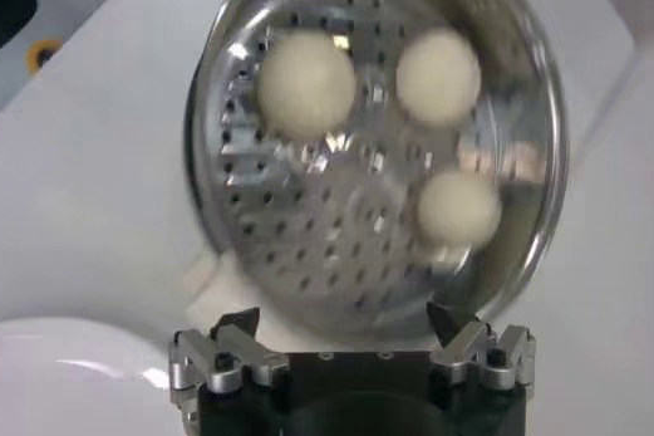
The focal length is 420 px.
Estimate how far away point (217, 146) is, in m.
0.299
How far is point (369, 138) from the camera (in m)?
0.351
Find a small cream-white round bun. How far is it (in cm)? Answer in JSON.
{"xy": [305, 79], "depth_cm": 28.4}
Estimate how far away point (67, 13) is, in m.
0.818
